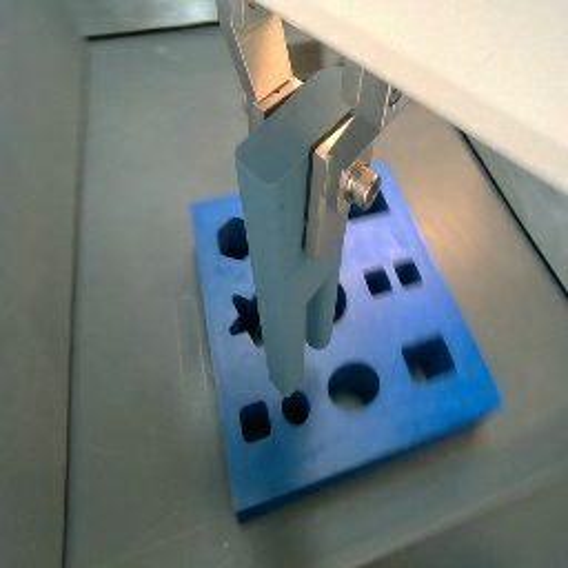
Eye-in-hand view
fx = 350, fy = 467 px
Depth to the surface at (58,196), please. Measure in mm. 395 mm
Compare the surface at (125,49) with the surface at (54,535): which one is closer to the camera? the surface at (54,535)
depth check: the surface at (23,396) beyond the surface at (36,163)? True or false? false
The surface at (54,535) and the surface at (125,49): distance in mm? 537 mm
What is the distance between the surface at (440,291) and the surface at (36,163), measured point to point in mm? 445 mm
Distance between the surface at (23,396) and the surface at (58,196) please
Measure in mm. 188 mm
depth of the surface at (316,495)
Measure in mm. 294 mm
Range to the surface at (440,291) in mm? 330 mm
